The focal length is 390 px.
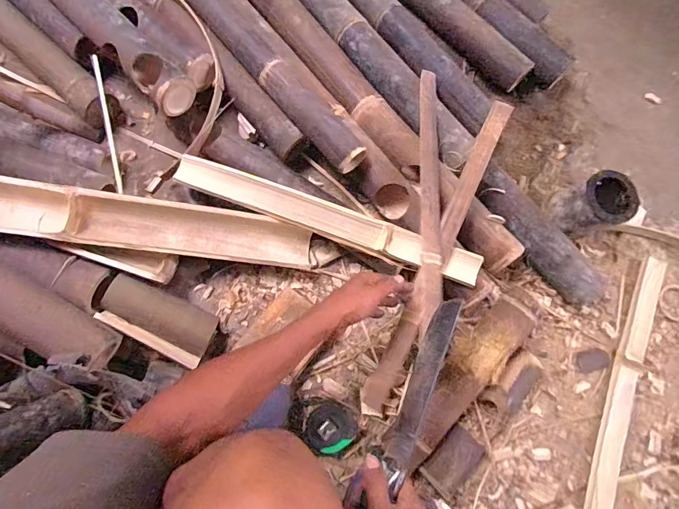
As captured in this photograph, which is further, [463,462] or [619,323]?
[619,323]

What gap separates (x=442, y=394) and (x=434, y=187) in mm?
350

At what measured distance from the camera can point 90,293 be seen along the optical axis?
0.606 meters

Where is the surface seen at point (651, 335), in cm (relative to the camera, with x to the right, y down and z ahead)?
(59.2, 15.4, 79.4)

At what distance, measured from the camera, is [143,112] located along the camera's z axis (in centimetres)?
77.9

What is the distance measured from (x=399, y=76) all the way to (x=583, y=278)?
1.678ft

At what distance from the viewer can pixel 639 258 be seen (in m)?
0.829

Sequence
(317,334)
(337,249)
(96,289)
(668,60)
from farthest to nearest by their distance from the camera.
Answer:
(668,60) > (337,249) > (96,289) > (317,334)

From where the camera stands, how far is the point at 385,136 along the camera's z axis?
771 millimetres

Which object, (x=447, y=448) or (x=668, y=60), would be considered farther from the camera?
(x=668, y=60)

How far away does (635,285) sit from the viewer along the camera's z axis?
2.668 ft

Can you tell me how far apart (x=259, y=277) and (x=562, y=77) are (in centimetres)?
78.9

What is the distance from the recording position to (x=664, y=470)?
746mm

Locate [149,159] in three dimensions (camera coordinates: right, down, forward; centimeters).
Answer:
(-38.7, -19.2, 76.2)

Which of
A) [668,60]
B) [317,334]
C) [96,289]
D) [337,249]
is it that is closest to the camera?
[317,334]

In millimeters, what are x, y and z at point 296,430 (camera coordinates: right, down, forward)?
(-78, 307, 685)

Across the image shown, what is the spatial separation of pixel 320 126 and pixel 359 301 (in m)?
0.324

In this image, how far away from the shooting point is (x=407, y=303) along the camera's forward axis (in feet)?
2.161

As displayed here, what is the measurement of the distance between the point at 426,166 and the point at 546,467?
56.9 cm

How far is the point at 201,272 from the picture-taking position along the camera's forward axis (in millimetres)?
711

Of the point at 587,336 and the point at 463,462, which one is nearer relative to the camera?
the point at 463,462

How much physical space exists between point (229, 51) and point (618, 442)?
101.4 centimetres

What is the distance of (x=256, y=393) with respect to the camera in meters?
0.438
